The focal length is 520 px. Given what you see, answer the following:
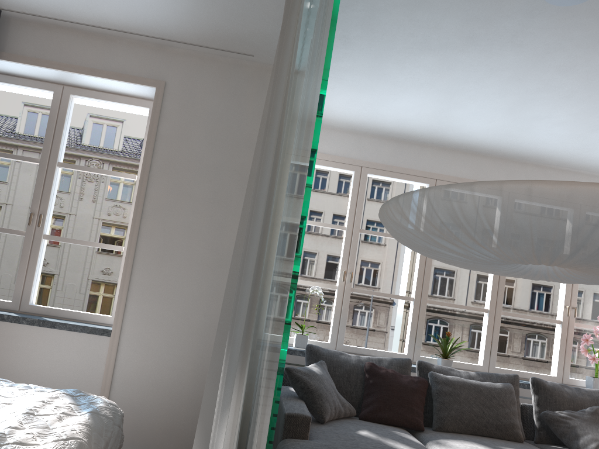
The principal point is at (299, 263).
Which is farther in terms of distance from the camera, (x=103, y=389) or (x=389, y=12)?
(x=103, y=389)

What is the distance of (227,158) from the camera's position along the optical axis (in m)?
3.57

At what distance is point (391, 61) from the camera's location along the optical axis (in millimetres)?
3325

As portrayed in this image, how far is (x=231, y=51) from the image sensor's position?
3513 millimetres

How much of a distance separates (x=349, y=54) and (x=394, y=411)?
2.40 m

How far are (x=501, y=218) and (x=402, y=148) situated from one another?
10.1 feet

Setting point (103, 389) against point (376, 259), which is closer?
point (103, 389)

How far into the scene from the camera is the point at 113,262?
60941mm

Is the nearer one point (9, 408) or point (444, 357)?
point (9, 408)

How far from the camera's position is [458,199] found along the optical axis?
179cm

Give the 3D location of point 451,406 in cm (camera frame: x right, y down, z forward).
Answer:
(108, 102, 366)

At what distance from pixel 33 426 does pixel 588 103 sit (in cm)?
373

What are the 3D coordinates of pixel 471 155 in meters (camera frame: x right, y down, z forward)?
(1.57, -0.98, 4.72)

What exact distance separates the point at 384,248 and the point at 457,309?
10899mm

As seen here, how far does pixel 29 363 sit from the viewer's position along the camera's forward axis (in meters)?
3.36

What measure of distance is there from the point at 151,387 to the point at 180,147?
64.2 inches

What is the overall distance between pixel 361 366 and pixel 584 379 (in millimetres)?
50320

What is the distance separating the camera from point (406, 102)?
3900 mm

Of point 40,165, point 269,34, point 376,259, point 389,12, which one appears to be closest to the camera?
point 389,12

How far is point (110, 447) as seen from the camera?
8.18ft

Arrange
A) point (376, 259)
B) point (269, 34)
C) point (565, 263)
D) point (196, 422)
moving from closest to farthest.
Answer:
1. point (565, 263)
2. point (269, 34)
3. point (196, 422)
4. point (376, 259)

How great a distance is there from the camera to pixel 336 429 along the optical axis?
10.4 ft

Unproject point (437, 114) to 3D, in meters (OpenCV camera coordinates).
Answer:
(1.08, -1.16, 4.04)
